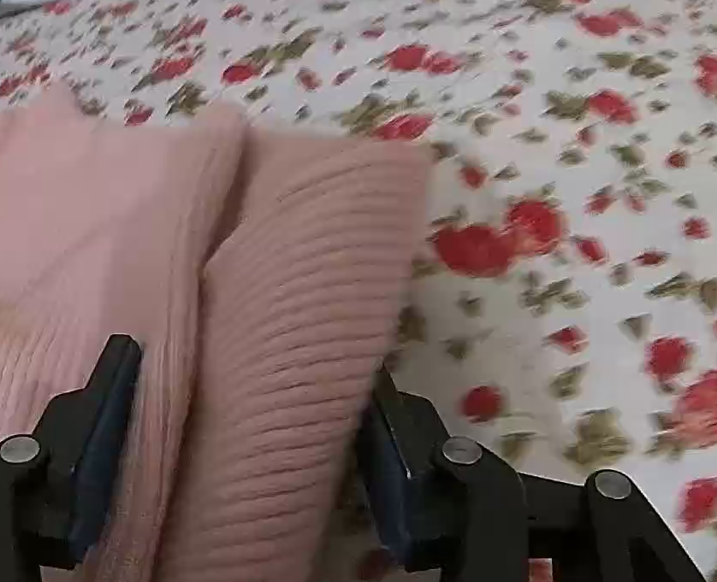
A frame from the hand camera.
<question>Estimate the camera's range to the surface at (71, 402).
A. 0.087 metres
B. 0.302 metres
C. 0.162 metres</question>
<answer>A</answer>
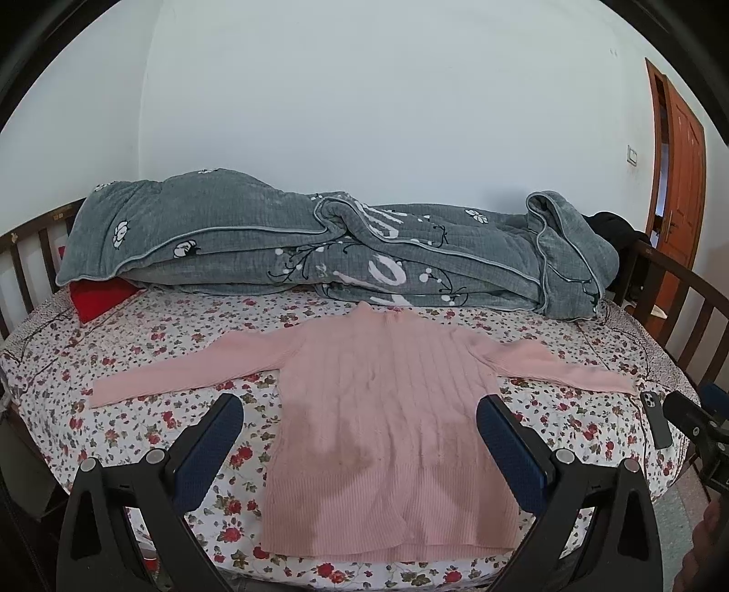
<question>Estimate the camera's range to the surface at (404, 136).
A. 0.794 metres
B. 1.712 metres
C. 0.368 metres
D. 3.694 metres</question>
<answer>A</answer>
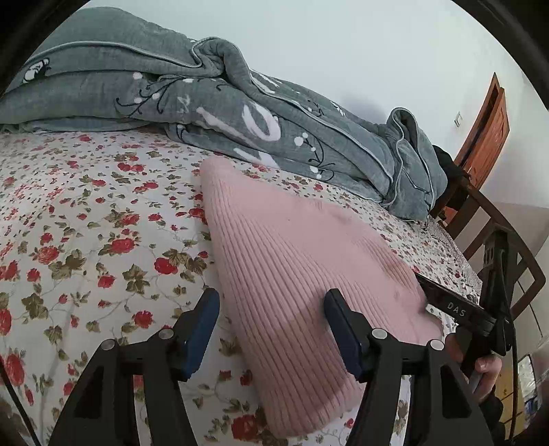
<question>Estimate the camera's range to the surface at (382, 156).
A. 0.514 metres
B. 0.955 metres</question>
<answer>A</answer>
